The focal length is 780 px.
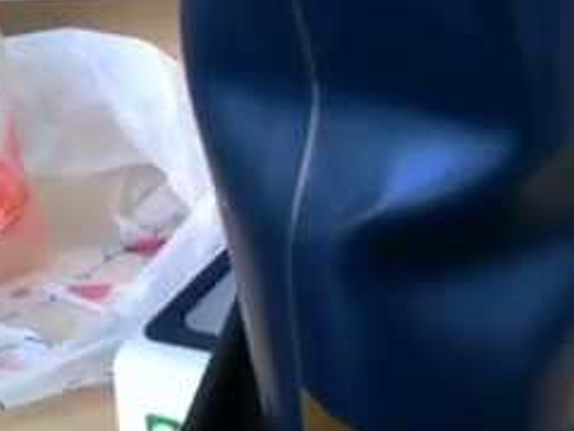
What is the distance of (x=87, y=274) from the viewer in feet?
1.763

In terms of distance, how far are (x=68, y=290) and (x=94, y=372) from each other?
13.5 cm

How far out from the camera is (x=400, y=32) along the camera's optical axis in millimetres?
49

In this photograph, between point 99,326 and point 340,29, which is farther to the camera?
point 99,326

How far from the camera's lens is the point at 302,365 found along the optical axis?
6.1 centimetres

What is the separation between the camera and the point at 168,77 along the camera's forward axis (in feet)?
1.772

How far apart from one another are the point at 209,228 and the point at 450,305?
40.7 centimetres

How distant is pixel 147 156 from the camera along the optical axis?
1.988ft

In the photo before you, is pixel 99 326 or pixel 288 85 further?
pixel 99 326

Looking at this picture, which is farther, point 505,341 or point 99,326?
point 99,326

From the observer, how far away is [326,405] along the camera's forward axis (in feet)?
0.200

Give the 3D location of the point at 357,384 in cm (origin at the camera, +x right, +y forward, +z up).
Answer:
(0.5, 5.9, -1.3)

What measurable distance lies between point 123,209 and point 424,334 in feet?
1.918

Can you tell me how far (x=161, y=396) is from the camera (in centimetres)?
29.8

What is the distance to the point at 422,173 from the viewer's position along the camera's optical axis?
0.052m

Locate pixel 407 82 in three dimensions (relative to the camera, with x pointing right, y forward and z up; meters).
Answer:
(0.008, 0.050, 0.008)

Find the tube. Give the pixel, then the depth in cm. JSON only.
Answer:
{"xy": [429, 202], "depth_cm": 5.2}
